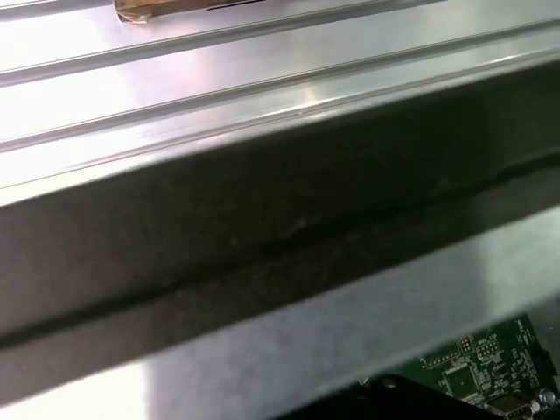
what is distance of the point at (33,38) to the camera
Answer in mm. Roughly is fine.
The depth is 193 mm.
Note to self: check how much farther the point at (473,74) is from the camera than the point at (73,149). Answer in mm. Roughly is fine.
39 mm behind.
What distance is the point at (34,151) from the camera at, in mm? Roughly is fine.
184 mm, roughly.
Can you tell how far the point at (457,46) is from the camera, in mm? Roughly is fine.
About 228 mm from the camera.
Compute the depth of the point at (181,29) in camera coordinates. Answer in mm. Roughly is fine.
That's 206 mm.
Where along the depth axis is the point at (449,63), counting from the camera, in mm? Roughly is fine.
The depth is 225 mm.
